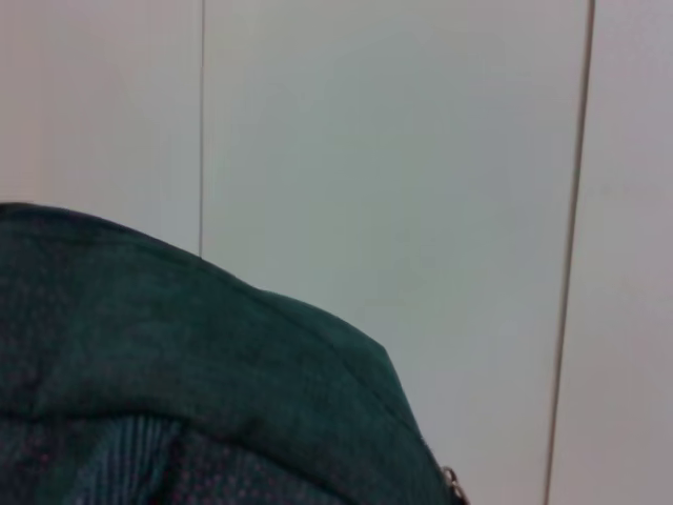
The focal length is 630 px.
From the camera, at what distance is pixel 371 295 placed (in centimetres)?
46.2

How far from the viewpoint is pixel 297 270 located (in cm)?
50.8

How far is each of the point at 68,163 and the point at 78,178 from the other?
2.6cm

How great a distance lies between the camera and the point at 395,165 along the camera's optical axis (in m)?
0.43

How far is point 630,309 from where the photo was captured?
0.35m

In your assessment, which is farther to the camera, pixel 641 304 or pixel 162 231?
pixel 162 231

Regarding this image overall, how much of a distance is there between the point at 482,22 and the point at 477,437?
0.852 ft

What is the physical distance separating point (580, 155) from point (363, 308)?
18.8 centimetres

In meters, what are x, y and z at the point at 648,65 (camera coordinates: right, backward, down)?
(0.157, -0.332, -0.098)

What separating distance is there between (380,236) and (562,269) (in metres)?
0.13

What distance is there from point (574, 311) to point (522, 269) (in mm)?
38

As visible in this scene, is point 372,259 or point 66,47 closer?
point 372,259

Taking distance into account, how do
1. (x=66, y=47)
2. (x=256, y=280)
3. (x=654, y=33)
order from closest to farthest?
(x=654, y=33) < (x=256, y=280) < (x=66, y=47)

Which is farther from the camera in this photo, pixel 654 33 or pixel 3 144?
pixel 3 144

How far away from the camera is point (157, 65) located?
1.996ft

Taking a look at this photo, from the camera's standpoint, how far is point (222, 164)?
1.826 feet

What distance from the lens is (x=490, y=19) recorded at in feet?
1.25

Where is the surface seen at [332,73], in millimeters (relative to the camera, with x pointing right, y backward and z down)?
(-8, -464, -132)

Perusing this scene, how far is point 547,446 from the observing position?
38.8 cm

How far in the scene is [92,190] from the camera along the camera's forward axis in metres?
0.71

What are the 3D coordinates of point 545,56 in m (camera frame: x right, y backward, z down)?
(0.114, -0.362, -0.112)

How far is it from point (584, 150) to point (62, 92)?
23.95 inches

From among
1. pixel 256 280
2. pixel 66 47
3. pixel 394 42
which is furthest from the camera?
pixel 66 47
